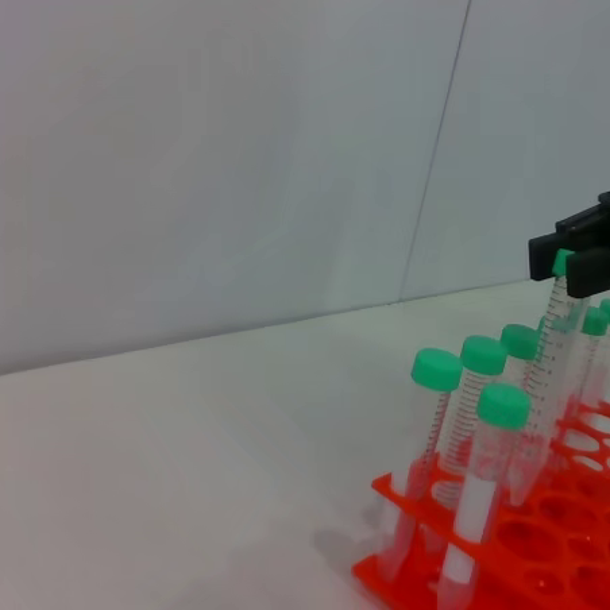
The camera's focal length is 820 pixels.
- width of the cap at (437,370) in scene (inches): 0.8
